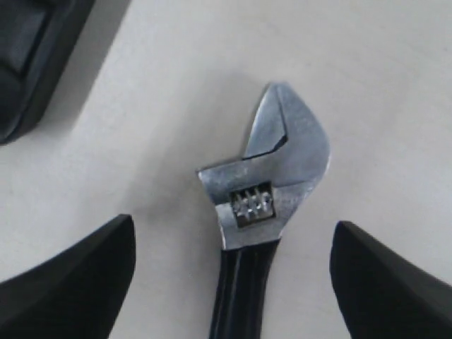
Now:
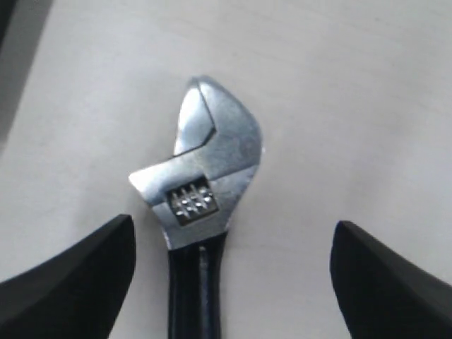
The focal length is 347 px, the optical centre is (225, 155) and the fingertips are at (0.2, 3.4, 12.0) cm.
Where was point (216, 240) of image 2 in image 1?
[269, 246]
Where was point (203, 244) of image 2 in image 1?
[256, 249]
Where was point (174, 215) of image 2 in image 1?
[235, 215]
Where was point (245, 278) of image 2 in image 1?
[289, 285]
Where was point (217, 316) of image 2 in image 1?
[259, 319]
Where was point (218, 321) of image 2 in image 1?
[260, 324]
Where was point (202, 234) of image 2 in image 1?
[257, 238]
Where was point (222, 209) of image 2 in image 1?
[279, 216]
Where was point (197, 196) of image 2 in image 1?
[259, 200]
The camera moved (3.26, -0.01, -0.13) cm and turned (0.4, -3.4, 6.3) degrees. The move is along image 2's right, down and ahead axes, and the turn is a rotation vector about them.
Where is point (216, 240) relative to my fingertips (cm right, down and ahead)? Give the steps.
Same point in image 1: (269, 246)
Lens distortion: small
Corrected for the turn = (269, 246) rotated by (-0.4, 3.4, -6.3) degrees = (300, 243)
Disparity in x = 300 - 216 = 84 px
Pixels from centre = 300 - 225 = 75 px
Depth = (focal length * move right - pixels from centre * move ahead) / disparity = (347 * 3.26 - 75 * (-0.13)) / 84 = (1131.22 - (-9.75)) / 84 = 1140.97 / 84 = 13.6 cm
Right of the camera = (x - centre x) * depth / focal length = (216 - 225) * 13.6 / 347 = -0.4 cm
Down from the camera = (y - centre y) * depth / focal length = (240 - 155) * 13.6 / 347 = 3.3 cm
Offset = (right, down, depth) - fingertips = (-0.4, 3.3, 13.6) - (0.2, 3.4, 12.0) = (-0.6, -0.1, 1.6) cm
Between the fingers? no
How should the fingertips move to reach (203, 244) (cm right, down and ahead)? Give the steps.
Same point in image 1: (256, 249)
Lens distortion: small
Corrected for the turn = (256, 249) rotated by (-0.4, 3.4, -6.3) degrees = (287, 247)
Disparity in x = 287 - 203 = 84 px
Pixels from centre = 287 - 225 = 62 px
Depth = (focal length * move right - pixels from centre * move ahead) / disparity = (347 * 3.26 - 62 * (-0.13)) / 84 = (1131.22 - (-8.06)) / 84 = 1139.28 / 84 = 13.6 cm
Right of the camera = (x - centre x) * depth / focal length = (203 - 225) * 13.6 / 347 = -0.9 cm
Down from the camera = (y - centre y) * depth / focal length = (244 - 155) * 13.6 / 347 = 3.5 cm
Offset = (right, down, depth) - fingertips = (-0.9, 3.5, 13.6) - (0.2, 3.4, 12.0) = (-1.1, 0.1, 1.6) cm
Between the fingers? maybe
